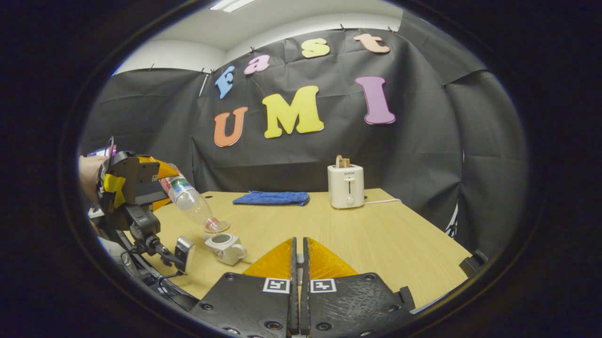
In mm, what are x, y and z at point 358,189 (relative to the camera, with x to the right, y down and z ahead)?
(190, 65, 490)

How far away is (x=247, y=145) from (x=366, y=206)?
76.6cm

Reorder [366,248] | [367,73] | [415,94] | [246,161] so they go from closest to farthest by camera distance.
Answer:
[366,248] → [415,94] → [367,73] → [246,161]

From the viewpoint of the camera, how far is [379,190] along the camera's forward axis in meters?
0.667

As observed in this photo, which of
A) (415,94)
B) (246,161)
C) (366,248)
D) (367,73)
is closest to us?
(366,248)

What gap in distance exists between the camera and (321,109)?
701 mm

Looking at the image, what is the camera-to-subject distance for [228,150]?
920 millimetres

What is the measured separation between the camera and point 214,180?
987 millimetres

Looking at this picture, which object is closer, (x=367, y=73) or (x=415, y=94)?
(x=415, y=94)

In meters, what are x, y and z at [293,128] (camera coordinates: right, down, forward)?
(-0.050, -0.272, 0.775)

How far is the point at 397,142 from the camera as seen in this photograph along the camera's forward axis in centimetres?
58.6

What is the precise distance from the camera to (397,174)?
0.618 metres

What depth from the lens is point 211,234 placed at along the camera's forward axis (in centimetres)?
33.4

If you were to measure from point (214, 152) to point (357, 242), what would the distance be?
1.075 m

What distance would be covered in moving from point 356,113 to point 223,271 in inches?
31.26

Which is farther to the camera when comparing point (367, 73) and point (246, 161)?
point (246, 161)

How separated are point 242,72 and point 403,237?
56.99 inches

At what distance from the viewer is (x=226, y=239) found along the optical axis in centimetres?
24.6

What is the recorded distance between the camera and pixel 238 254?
0.743 feet

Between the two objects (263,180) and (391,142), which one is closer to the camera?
(391,142)

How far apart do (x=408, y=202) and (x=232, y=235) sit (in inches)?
29.63

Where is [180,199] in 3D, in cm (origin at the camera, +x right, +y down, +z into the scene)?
(-22.2, 5.4, 20.0)
